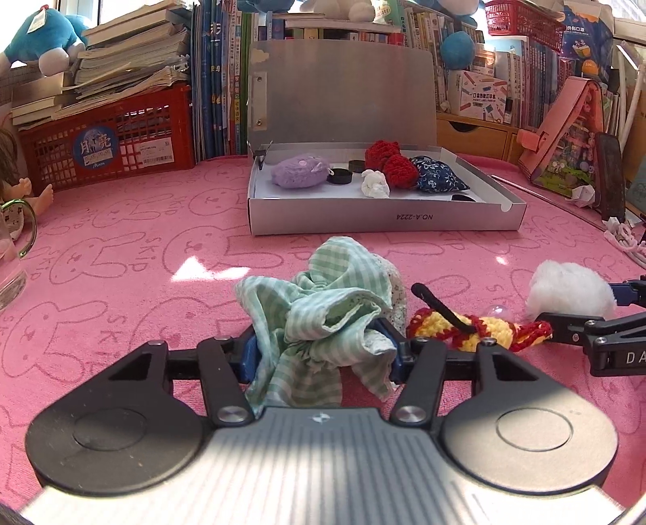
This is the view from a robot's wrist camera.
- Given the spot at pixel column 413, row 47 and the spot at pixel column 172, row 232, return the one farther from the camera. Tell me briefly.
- That's the spot at pixel column 413, row 47.
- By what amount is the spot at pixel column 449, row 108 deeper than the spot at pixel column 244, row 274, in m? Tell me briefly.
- By about 0.306m.
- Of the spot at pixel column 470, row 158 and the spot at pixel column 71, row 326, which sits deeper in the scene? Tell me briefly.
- My answer is the spot at pixel column 470, row 158.
